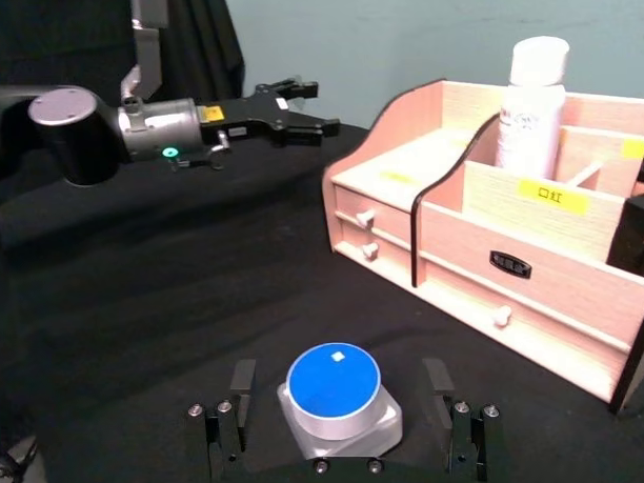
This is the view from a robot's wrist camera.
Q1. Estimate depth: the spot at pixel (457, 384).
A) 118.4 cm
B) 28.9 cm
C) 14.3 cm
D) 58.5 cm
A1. B

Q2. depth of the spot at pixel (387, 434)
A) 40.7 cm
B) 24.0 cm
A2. B

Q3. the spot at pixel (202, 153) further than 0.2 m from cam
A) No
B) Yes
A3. B

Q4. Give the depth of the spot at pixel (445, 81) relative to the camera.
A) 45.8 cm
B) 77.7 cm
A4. A

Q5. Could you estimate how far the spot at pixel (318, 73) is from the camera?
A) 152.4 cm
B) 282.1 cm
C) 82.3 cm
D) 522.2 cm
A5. C

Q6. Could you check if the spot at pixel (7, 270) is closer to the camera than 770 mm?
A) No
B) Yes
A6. B

